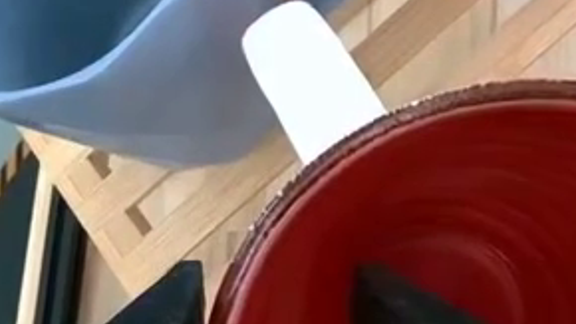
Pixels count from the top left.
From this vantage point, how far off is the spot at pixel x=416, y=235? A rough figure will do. Roughly 0.13 metres from the viewpoint.
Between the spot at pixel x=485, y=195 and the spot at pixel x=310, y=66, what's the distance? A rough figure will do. Around 0.04 metres.
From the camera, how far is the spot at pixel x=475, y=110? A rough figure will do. It's about 0.10 metres away.
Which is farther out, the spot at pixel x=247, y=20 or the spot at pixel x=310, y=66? The spot at pixel x=247, y=20 is the farther one.
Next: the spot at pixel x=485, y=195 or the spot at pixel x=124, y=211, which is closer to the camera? It's the spot at pixel x=485, y=195.
